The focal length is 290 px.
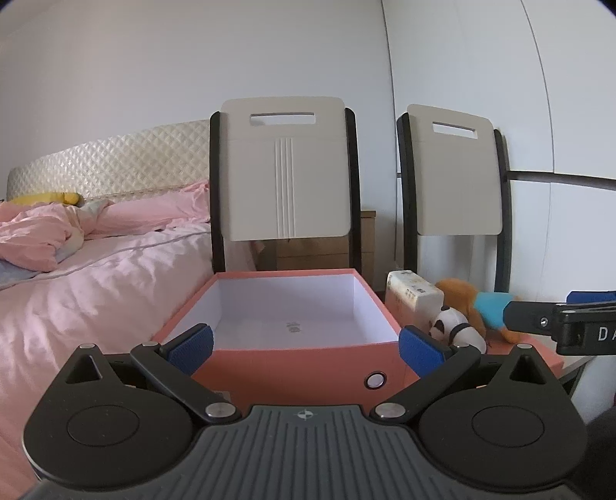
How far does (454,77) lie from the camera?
79.9 centimetres

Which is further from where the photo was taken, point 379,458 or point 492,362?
point 492,362

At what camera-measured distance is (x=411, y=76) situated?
1.12 meters

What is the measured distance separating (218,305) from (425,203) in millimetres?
515

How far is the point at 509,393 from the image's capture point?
0.184 ft

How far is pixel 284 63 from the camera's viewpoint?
4.182 ft

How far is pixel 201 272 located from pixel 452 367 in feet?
1.75

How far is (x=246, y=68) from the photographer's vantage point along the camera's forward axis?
1.26 metres

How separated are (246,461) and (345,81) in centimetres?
163.1

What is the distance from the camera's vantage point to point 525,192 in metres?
0.58

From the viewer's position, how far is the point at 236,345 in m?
0.50

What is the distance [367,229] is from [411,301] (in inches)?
27.55

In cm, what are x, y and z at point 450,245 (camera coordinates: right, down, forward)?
(56.3, -4.9, 101.3)

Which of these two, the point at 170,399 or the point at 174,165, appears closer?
the point at 170,399

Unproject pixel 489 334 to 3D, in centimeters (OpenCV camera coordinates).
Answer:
(32.5, 13.5, 42.0)

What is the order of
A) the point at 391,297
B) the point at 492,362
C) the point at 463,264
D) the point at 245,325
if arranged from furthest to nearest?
the point at 463,264 → the point at 245,325 → the point at 391,297 → the point at 492,362

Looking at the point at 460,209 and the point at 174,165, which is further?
the point at 174,165

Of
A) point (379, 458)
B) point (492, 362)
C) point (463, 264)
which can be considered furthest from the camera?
point (463, 264)

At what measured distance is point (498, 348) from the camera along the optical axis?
37.5 cm

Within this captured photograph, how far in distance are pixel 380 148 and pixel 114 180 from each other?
1416 millimetres

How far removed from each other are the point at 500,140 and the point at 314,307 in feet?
2.23

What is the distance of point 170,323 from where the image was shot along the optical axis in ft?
1.13

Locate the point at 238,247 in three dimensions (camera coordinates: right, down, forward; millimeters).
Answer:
(-218, -35, 929)
